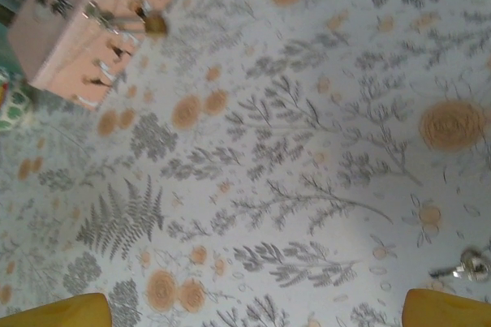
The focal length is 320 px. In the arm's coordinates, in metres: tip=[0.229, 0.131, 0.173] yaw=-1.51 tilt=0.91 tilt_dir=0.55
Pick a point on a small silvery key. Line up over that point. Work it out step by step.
Small silvery key: at (475, 268)
Where the gripper would land: (371, 299)
Gap right in the picture ≈ 0.065 m
Gap up in the picture ≈ 0.017 m
Picture right, in the arm's axes = (cos(yaw), sin(yaw)) = (cos(-1.51), sin(-1.51)) = (0.061, -0.998)
Picture up, in the arm's axes = (-sin(yaw), cos(yaw)) = (0.998, 0.061)
Move = gap right × picture right + gap up × picture up = 0.065 × (0.061, -0.998) + 0.017 × (0.998, 0.061) = (0.021, -0.064) m
New position = tip + move = (0.229, 0.131) + (0.021, -0.064) = (0.250, 0.067) m
Length of the move = √(0.021² + (-0.064)²) = 0.067 m
Lined up before the move (within 0.02 m)? 0.067 ≥ 0.02, so no
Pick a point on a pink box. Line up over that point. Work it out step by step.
Pink box: at (71, 58)
Where the gripper would land: (371, 299)
Gap right in the picture ≈ -0.308 m
Gap up in the picture ≈ 0.293 m
Picture right, in the arm's axes = (cos(yaw), sin(yaw)) = (cos(-1.51), sin(-1.51)) = (0.061, -0.998)
Picture up, in the arm's axes = (-sin(yaw), cos(yaw)) = (0.998, 0.061)
Move = gap right × picture right + gap up × picture up = -0.308 × (0.061, -0.998) + 0.293 × (0.998, 0.061) = (0.274, 0.325) m
New position = tip + move = (0.229, 0.131) + (0.274, 0.325) = (0.503, 0.456) m
Length of the move = √(0.274² + 0.325²) = 0.425 m
Lined up before the move (within 0.02 m)? 0.425 ≥ 0.02, so no
